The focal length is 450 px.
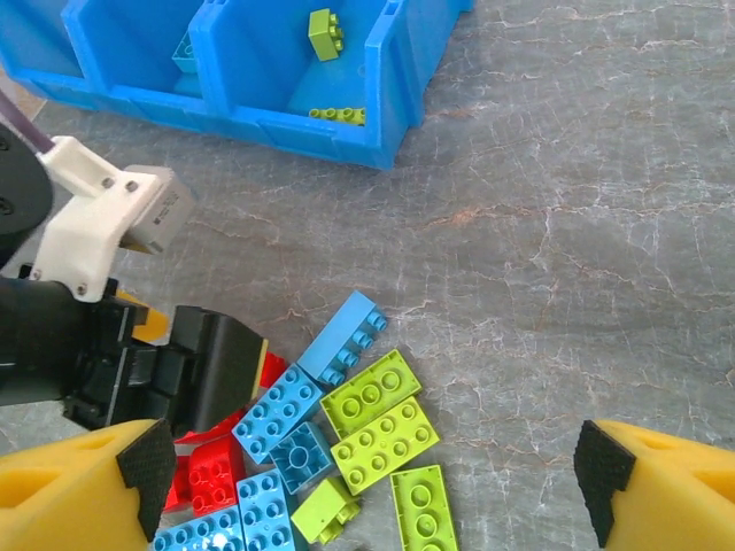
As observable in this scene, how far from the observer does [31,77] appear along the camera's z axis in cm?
47.6

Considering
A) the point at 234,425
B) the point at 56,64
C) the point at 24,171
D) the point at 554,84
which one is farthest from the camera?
the point at 56,64

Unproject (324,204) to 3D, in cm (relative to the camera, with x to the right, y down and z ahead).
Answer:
(-4.1, -5.7, 38.2)

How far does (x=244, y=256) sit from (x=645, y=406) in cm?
31.3

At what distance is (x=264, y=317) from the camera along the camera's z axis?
0.357 metres

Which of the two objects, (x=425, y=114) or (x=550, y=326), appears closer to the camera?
(x=550, y=326)

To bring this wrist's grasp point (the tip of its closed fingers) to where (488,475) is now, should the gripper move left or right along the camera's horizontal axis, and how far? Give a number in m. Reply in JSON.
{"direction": "right", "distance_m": 0.071}

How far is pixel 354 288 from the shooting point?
34.6 centimetres

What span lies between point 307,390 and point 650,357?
0.220 meters

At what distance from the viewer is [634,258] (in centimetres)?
30.0

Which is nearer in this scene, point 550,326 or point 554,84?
point 550,326

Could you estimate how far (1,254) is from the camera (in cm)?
13.6

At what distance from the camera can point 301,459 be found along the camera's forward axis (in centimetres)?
29.3

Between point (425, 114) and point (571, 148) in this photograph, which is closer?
point (571, 148)

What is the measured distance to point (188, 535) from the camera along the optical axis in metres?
0.289

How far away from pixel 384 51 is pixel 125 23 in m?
0.295

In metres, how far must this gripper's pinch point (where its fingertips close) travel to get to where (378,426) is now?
0.198

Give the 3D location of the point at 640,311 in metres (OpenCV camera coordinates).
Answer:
(0.173, 0.026, 0.287)

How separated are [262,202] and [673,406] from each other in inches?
13.38

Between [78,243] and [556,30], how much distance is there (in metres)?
0.400

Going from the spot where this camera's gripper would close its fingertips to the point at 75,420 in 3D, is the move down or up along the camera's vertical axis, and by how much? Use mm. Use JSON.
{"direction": "down", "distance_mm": 34}

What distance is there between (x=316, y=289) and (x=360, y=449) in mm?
127

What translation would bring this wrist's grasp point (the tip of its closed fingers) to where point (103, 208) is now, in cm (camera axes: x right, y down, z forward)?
(-13.1, -6.6, 12.3)

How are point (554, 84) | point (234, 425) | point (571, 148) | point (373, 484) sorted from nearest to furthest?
point (373, 484), point (234, 425), point (571, 148), point (554, 84)

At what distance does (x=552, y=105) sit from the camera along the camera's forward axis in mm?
361

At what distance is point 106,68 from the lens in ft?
1.374

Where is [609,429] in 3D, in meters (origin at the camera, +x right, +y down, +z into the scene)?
(0.044, 0.030, 0.083)
